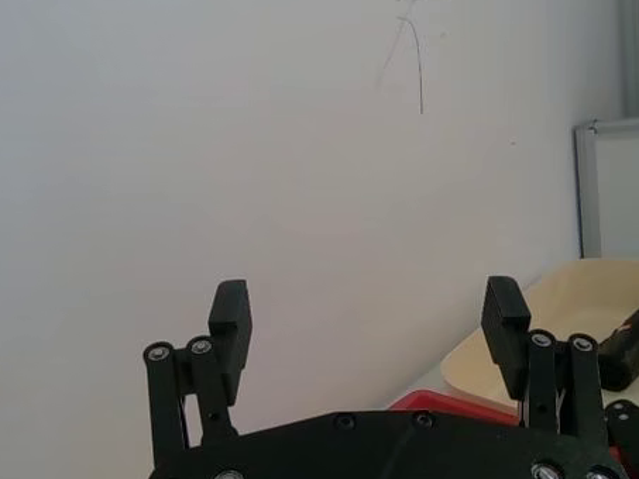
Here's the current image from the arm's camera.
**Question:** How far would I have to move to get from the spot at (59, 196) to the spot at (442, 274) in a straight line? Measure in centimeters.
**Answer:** 46.7 cm

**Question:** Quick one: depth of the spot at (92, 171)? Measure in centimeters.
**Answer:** 38.7 cm

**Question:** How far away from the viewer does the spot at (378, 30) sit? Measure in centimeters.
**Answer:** 58.6 cm

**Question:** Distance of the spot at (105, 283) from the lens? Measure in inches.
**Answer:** 15.8 in

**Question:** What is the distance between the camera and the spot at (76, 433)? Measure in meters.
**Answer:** 0.396 m

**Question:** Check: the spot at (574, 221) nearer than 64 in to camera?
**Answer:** Yes

